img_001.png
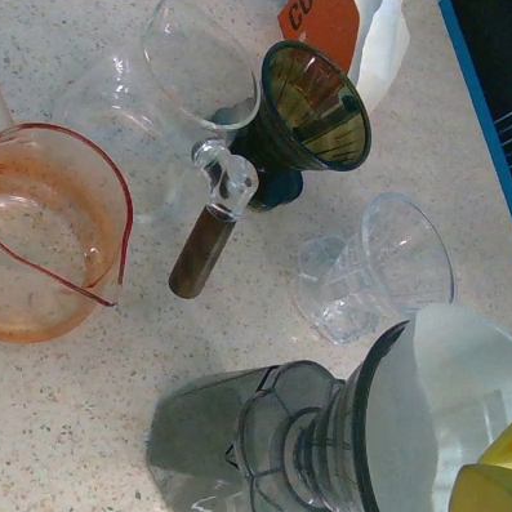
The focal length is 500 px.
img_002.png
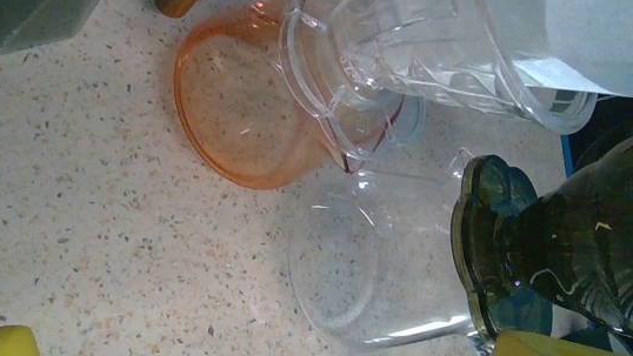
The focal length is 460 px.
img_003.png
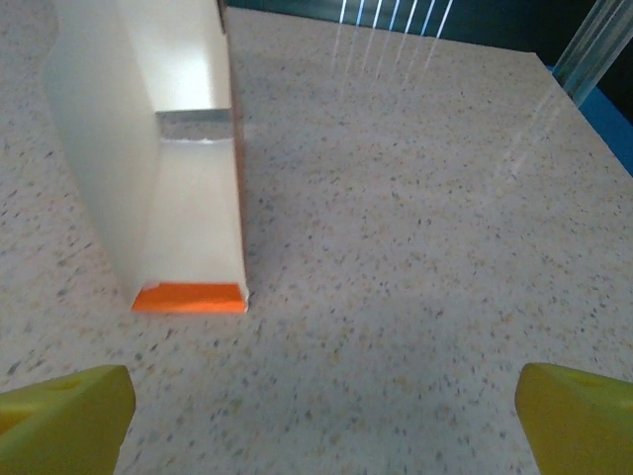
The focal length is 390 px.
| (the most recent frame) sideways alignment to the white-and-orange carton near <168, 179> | Left: 9 centimeters. |
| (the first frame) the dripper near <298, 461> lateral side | Right. |
